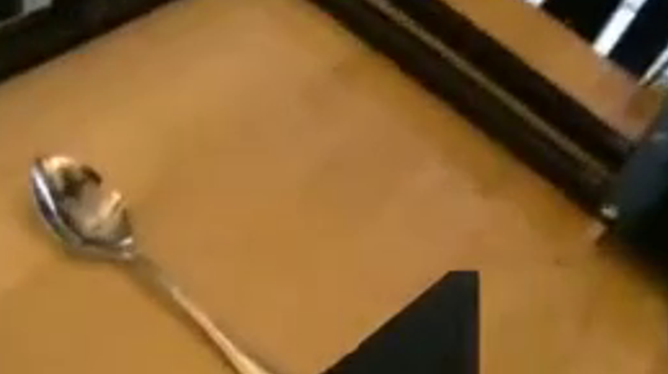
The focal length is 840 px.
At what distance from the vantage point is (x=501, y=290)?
1.625 feet

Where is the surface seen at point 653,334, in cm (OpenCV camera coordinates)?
(20.3, 9.4, 50.9)

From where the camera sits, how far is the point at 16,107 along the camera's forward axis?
47.8 cm

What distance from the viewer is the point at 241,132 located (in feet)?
1.688

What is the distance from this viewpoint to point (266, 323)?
0.438 metres

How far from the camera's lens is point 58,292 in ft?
1.368

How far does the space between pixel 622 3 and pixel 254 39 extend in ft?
1.421

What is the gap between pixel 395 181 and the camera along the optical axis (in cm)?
52.6

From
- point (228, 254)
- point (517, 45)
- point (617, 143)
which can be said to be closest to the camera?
point (228, 254)

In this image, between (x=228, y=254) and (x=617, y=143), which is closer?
(x=228, y=254)

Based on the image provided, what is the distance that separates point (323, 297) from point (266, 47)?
0.192 meters

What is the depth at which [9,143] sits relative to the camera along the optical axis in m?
0.462

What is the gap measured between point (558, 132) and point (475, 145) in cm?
6.6

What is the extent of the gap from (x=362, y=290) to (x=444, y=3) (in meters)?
0.263

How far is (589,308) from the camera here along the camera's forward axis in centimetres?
50.6

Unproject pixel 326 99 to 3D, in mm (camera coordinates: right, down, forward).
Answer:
(-3, -57, 555)

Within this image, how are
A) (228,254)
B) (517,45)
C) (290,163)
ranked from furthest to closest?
(517,45) → (290,163) → (228,254)

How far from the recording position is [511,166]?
567 mm

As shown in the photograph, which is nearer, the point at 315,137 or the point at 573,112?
the point at 315,137

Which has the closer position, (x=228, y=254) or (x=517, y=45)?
(x=228, y=254)

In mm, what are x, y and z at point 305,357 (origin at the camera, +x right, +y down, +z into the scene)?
(-12, 85, 432)

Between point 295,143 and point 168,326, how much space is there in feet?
0.481

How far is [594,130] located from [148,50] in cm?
30.8
